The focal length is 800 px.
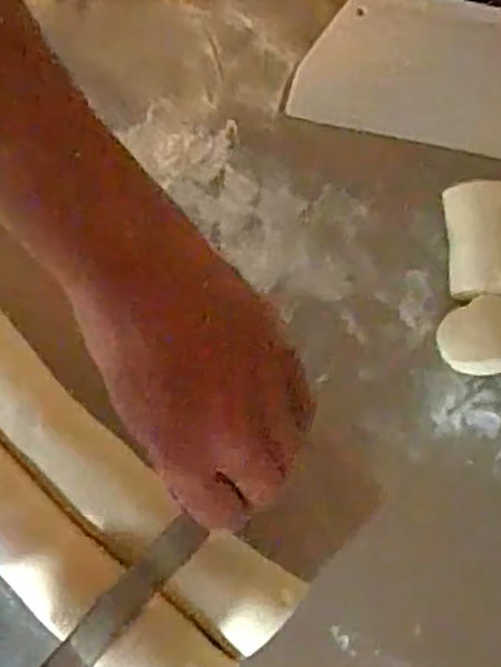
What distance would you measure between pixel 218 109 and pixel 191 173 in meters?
0.054

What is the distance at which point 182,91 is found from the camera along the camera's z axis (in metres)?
0.576

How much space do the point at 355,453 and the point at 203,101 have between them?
27.0 cm

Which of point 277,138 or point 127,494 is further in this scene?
point 277,138

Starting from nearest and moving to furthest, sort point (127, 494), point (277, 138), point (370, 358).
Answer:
point (127, 494)
point (370, 358)
point (277, 138)

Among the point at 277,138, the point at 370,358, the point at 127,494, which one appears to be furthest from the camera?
the point at 277,138

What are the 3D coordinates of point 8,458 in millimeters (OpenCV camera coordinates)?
(-136, 72, 449)

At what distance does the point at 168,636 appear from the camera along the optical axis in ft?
1.351

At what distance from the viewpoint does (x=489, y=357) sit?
48.7cm

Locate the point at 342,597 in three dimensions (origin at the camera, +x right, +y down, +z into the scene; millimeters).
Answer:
(54, 154, 450)

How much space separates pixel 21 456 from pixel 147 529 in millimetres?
84

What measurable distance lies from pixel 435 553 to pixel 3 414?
264 mm

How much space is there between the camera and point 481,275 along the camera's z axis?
493 millimetres

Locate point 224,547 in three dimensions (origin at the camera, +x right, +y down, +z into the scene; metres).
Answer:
(-0.014, 0.116, 0.422)

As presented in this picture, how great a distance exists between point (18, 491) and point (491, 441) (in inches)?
11.06

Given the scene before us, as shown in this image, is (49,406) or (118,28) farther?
(118,28)

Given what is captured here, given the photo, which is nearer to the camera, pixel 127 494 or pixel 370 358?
pixel 127 494

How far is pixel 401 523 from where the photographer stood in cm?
46.5

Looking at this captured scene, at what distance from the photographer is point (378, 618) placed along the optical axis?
44.7 cm

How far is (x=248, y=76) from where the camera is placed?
57.7 cm

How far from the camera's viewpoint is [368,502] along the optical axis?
467 millimetres

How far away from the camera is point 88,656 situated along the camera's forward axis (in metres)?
0.408
